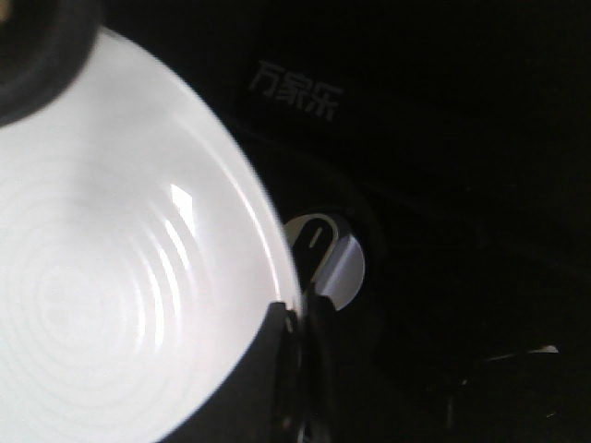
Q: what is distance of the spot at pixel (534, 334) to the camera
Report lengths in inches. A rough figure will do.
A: 7 inches
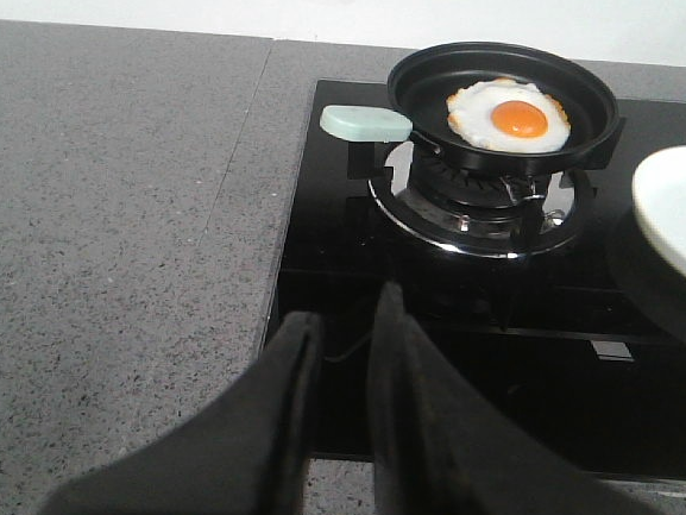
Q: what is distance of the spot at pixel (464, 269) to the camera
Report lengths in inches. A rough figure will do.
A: 16 inches
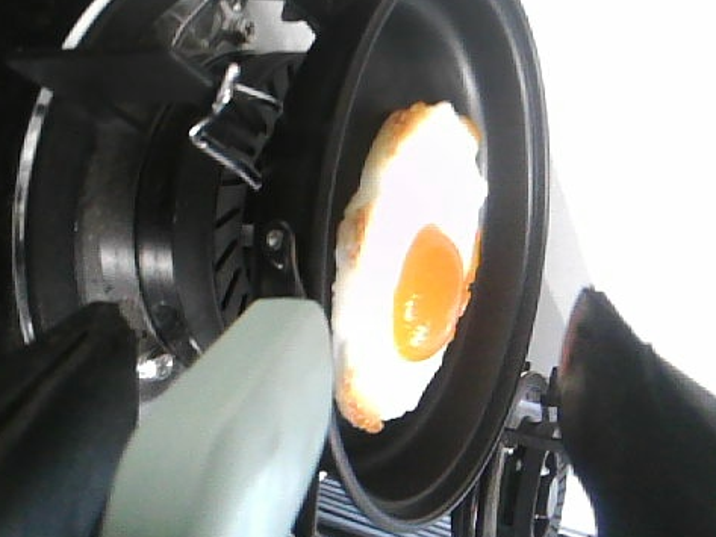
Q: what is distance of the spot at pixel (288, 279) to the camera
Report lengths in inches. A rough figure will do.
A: 6 inches
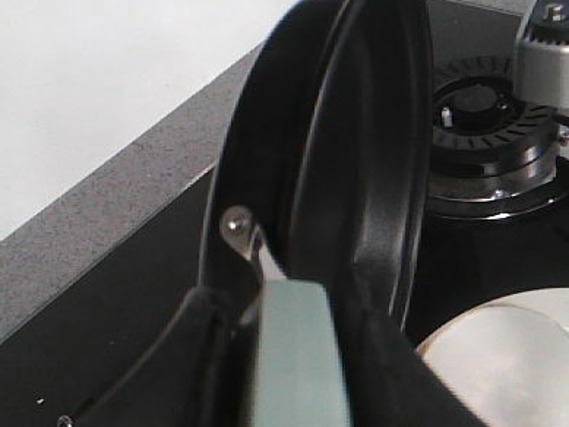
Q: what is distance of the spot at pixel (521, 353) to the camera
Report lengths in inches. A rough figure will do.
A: 13 inches
